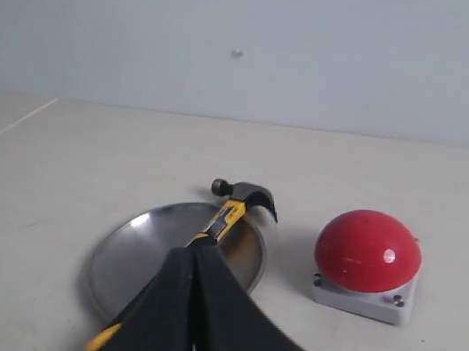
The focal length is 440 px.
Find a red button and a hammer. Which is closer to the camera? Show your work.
Red button: pixel (367, 252), depth ≈ 38.8 cm
Hammer: pixel (245, 195), depth ≈ 55.9 cm
Comparison: 38.8 < 55.9
Answer: red button
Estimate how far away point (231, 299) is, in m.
0.088
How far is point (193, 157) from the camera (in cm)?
72.3
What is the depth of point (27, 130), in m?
0.948
